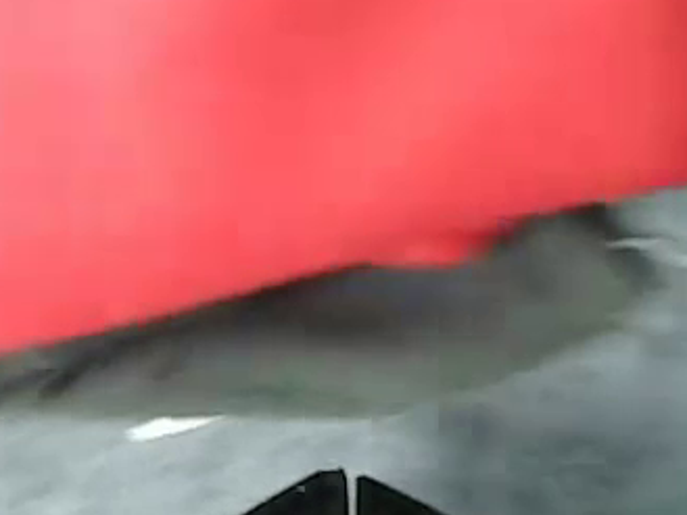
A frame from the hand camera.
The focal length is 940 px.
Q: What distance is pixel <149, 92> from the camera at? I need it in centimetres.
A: 7.0 centimetres
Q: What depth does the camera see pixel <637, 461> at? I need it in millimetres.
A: 149 millimetres
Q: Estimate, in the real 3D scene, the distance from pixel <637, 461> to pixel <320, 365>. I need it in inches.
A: 2.1 inches
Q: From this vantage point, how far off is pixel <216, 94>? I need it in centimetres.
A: 7.2 centimetres
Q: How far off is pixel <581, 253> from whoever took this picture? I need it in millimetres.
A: 141 millimetres
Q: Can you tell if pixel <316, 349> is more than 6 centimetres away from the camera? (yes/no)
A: Yes
